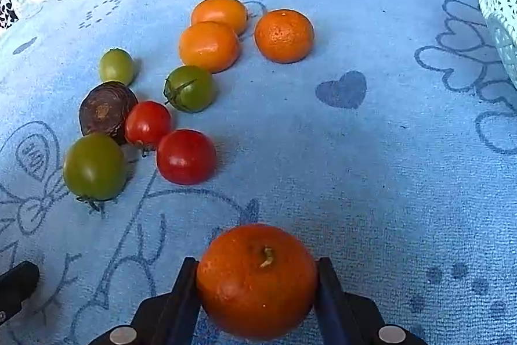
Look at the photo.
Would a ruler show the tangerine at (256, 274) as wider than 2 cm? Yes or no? Yes.
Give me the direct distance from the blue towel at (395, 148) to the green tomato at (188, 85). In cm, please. roughly 11.8 cm
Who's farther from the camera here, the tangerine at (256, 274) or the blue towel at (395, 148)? The blue towel, I'd say.
